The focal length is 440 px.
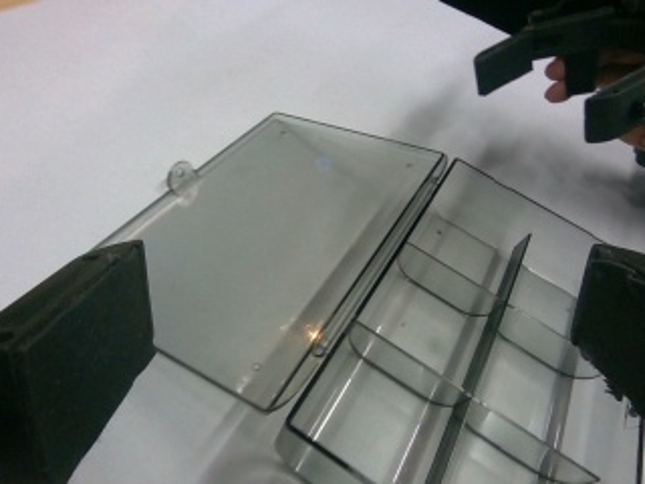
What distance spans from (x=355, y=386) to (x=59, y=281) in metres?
0.159

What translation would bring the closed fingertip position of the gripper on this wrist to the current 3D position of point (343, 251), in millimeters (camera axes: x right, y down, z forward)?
(3, -2, 139)

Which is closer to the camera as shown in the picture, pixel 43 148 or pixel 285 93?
pixel 43 148

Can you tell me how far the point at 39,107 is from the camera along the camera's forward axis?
0.267 metres

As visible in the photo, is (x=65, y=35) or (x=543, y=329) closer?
(x=543, y=329)

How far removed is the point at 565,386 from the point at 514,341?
3.3cm

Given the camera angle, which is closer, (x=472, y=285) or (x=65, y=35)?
(x=472, y=285)

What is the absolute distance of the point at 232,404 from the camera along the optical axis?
189 mm

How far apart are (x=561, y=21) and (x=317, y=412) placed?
0.881 feet

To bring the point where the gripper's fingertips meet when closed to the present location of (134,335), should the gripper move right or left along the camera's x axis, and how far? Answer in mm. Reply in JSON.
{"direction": "left", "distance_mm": 44}

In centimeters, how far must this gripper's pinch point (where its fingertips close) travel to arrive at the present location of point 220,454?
11.2

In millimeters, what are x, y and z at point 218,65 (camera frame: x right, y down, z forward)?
(-79, -135, 334)

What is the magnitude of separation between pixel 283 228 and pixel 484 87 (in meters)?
0.154

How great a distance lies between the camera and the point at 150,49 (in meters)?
0.327

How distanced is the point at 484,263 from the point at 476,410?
105 millimetres

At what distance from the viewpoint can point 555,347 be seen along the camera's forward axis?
230mm

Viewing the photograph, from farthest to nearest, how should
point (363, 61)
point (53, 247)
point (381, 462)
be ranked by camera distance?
point (363, 61) → point (53, 247) → point (381, 462)

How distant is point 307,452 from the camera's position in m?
0.150

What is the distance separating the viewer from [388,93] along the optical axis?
363 mm

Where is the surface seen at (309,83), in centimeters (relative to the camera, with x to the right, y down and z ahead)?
(-1.0, -12.5, 34.6)

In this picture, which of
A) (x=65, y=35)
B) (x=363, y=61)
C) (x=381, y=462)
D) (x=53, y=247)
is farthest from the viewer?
(x=363, y=61)

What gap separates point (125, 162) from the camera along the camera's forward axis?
25.7 centimetres

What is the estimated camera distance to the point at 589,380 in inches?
9.17

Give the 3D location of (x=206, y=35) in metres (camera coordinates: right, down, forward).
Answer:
(-0.094, -0.168, 0.355)

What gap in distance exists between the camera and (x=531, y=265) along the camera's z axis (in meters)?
0.276

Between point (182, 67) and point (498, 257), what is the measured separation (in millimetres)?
260

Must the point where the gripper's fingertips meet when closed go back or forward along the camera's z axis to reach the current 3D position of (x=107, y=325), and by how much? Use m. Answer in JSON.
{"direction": "back", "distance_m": 0.041}
